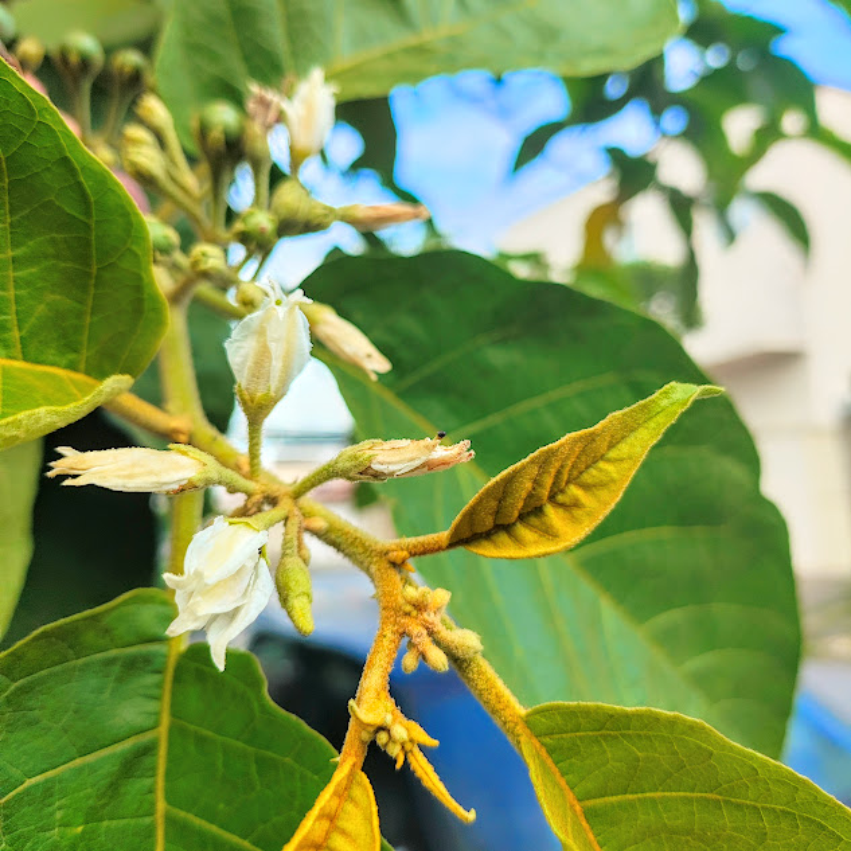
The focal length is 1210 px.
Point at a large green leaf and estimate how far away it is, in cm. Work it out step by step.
Pixel: (656, 543)
Edges: (382, 261), (781, 737)
Apparent size = sqrt((781 - 382)**2 + (737 - 261)**2) = 621 px
Real size ~ 12.2 cm
Depth = focal length * real size / apparent size = 1210 * 12.2 / 621 = 23.8 cm
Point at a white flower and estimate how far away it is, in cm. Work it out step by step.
Pixel: (127, 468)
Edges: (50, 464), (200, 471)
Apparent size = sqrt((200 - 50)**2 + (471 - 464)**2) = 150 px
Real size ~ 2.0 cm
Depth = focal length * real size / apparent size = 1210 * 2.0 / 150 = 16.1 cm
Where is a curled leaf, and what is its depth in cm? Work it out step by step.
Pixel: (568, 481)
Edges: (468, 549), (707, 385)
Apparent size = sqrt((707 - 468)**2 + (549 - 385)**2) = 290 px
Real size ~ 3.7 cm
Depth = focal length * real size / apparent size = 1210 * 3.7 / 290 = 15.4 cm
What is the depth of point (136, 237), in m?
0.18
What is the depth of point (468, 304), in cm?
23.9
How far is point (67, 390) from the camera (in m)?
0.18
